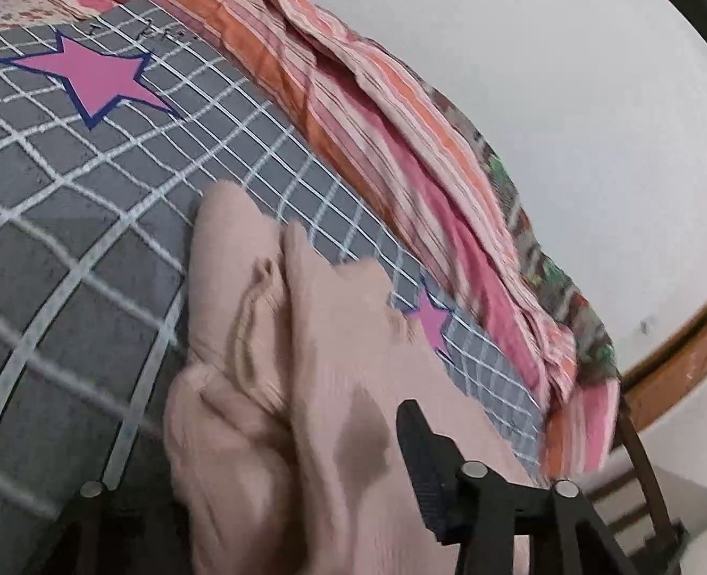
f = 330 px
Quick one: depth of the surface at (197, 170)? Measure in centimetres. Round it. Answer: 21
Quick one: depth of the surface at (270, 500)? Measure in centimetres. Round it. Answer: 8
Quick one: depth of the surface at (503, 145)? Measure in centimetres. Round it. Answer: 61
